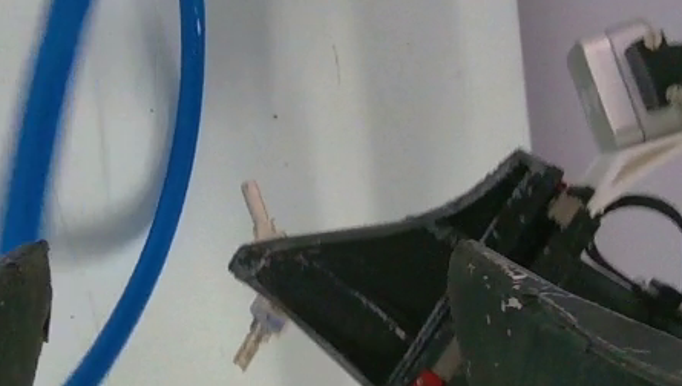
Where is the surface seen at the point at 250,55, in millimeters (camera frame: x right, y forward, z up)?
(-52, 371, 78)

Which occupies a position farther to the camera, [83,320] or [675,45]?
[83,320]

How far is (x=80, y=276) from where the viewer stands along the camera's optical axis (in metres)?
0.292

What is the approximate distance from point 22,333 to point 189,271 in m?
0.216

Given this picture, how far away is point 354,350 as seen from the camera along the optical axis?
0.815 ft

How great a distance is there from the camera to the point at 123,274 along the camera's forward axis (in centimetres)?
30.9

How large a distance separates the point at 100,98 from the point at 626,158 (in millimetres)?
221

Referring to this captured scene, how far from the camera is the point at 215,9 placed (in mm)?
352

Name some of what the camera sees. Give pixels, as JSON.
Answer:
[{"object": "blue cable lock", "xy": [187, 40]}]

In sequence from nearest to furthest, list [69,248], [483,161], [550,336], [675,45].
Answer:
[550,336]
[675,45]
[69,248]
[483,161]

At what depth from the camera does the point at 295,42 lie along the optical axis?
397mm

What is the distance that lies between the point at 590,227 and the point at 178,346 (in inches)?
8.19

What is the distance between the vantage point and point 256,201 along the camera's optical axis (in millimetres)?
366

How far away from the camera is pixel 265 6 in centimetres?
37.9

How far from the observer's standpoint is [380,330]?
0.247 metres

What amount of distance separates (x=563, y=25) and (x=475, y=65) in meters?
0.134

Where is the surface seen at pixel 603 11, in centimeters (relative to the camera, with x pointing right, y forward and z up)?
(22.8, 60.8, 16.1)

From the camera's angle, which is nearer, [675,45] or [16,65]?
[675,45]
